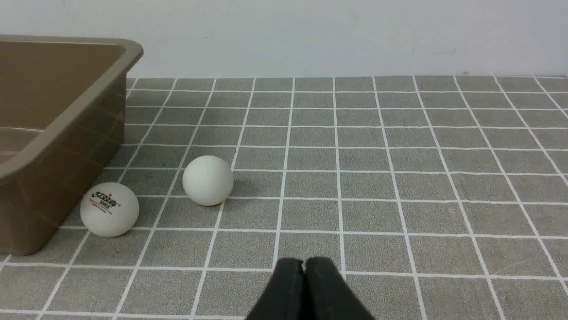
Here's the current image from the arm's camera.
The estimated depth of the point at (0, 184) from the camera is 27.3 centimetres.
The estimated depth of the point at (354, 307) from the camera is 8.8 centimetres.
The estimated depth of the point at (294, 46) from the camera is 56.2 centimetres.
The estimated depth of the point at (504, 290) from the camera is 30.5 centimetres.
